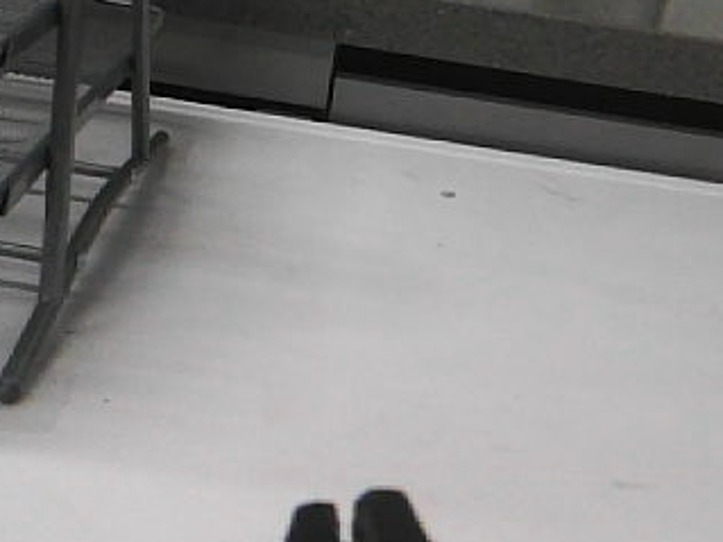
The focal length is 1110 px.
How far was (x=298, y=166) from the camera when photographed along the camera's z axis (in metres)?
0.677

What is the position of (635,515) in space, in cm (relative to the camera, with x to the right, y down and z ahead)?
(10.2, 9.1, 41.4)

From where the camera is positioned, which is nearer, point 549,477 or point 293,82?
point 549,477

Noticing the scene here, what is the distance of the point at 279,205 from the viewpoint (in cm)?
62.4

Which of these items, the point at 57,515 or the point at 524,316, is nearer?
the point at 57,515

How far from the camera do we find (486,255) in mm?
599

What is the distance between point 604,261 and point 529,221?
0.186 ft

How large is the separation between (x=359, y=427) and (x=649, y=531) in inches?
4.60

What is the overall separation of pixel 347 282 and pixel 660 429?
0.169 metres

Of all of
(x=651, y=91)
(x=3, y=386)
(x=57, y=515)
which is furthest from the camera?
(x=651, y=91)

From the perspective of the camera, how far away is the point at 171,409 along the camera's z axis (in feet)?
1.437

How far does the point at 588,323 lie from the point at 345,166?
0.207m

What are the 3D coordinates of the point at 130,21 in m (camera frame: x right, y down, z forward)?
(-0.119, -0.128, 0.573)

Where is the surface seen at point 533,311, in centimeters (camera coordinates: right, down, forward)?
(8.5, 2.0, 54.8)

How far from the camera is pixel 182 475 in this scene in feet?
1.319

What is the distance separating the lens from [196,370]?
1.520 feet

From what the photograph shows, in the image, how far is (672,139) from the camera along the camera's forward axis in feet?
2.382

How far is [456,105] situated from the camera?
0.736 meters

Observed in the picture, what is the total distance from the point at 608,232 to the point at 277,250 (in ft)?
0.657

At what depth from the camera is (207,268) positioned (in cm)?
54.7

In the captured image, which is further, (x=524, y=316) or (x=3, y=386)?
(x=524, y=316)

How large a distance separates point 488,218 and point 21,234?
10.35 inches

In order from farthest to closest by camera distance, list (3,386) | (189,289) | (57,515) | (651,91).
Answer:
(651,91) > (189,289) > (3,386) > (57,515)
